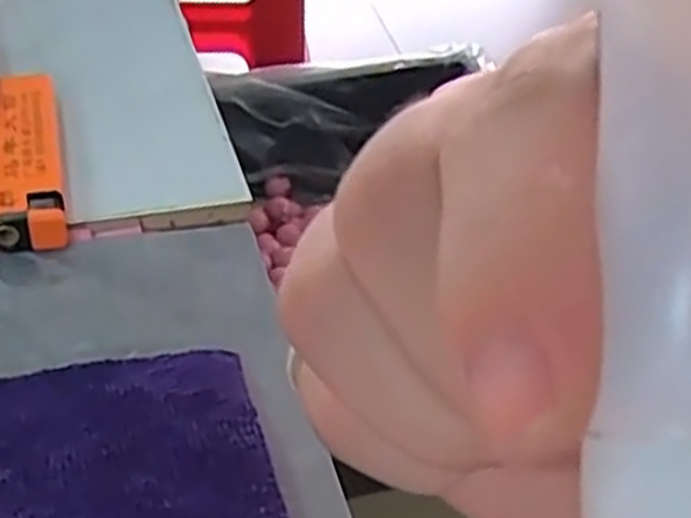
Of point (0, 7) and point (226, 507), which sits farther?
point (0, 7)

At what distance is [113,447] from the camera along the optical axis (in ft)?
0.70

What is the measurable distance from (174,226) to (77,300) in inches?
1.90

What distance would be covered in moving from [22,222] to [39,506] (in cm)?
9.8

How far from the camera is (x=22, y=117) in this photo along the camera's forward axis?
0.986ft

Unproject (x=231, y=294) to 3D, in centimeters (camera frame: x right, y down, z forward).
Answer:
(-3.4, 1.1, 27.0)

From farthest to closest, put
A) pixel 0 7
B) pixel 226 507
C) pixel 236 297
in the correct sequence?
pixel 0 7, pixel 236 297, pixel 226 507

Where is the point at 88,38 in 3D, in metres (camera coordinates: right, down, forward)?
(-0.105, -0.089, 0.380)

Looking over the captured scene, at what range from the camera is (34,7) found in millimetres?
383

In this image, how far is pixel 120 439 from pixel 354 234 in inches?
4.74

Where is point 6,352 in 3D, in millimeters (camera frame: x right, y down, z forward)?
(-93, 25, 241)

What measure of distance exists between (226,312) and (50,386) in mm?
58

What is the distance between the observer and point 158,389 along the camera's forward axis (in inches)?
9.04

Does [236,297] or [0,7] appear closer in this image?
[236,297]

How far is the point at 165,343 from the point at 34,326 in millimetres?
38

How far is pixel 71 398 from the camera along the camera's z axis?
0.736 ft

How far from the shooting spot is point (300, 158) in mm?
1218

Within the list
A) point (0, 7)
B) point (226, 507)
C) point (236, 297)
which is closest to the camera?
point (226, 507)

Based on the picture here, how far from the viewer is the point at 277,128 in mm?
1190

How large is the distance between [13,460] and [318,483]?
0.07 m

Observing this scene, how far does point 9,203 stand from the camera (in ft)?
0.88

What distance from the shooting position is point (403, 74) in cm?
125.8
